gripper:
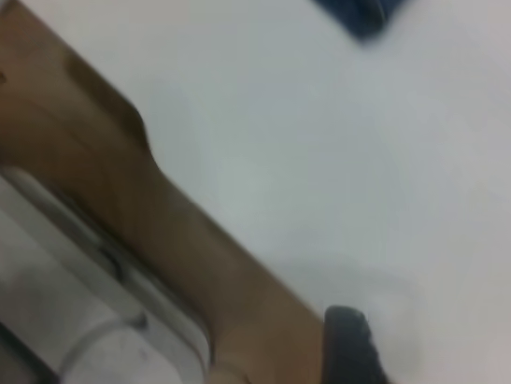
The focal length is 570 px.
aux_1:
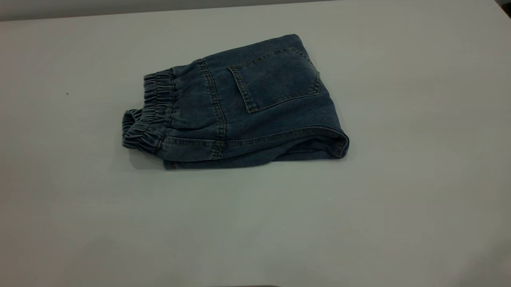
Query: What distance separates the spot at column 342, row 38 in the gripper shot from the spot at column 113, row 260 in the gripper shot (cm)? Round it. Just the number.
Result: 25
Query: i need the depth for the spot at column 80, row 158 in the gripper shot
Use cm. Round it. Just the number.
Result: 44
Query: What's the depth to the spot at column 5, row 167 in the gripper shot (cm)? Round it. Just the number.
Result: 43
